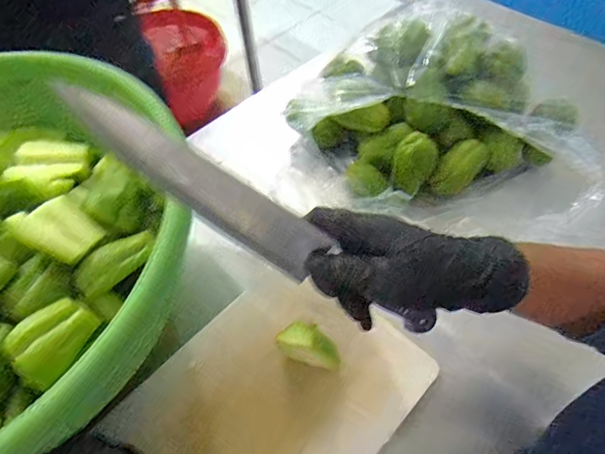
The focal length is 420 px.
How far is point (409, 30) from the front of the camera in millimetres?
646

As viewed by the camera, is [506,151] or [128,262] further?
[506,151]

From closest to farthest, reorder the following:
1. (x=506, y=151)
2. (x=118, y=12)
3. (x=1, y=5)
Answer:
1. (x=506, y=151)
2. (x=1, y=5)
3. (x=118, y=12)

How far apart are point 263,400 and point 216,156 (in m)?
0.502

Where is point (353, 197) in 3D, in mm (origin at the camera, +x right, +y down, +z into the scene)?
(72, -42, 596)

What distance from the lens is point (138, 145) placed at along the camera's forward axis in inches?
10.46

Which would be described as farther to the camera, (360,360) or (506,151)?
(506,151)

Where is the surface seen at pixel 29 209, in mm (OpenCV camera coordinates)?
(-267, -17, 411)

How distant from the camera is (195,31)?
69.52 inches

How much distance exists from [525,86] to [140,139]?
0.557 meters

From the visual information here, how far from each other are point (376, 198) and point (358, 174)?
50 mm

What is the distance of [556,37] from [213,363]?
0.896 meters

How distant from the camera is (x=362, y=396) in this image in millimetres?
486

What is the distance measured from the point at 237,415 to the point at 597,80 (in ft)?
3.020

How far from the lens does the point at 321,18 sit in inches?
100.21

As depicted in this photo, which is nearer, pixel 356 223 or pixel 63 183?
pixel 356 223

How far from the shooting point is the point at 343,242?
0.293 metres

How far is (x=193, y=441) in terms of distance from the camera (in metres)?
0.473

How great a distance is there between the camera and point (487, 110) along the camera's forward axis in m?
0.577

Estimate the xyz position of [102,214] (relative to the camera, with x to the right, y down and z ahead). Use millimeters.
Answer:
(-193, -12, 405)

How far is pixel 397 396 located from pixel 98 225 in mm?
371

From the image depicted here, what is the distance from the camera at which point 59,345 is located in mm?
342

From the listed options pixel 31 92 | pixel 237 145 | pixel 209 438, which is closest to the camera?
pixel 209 438
